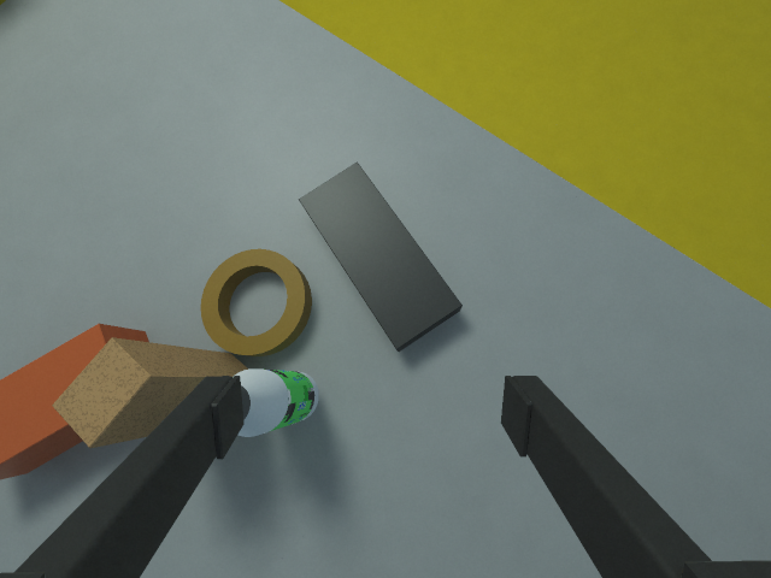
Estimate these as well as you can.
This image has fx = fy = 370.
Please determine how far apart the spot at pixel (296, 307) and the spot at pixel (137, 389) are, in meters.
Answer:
0.165
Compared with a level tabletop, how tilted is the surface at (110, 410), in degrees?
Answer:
1
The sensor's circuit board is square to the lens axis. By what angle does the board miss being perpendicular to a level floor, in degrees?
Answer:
75
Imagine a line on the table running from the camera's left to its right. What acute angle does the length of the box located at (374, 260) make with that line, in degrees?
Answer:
57
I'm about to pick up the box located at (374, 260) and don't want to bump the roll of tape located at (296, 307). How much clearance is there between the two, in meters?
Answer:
0.041
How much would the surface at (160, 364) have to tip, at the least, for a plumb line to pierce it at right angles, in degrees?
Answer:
90
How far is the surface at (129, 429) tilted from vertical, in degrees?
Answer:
0
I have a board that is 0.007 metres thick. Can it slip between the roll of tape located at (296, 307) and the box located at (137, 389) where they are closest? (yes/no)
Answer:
No
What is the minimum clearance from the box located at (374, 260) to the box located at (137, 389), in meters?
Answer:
0.139
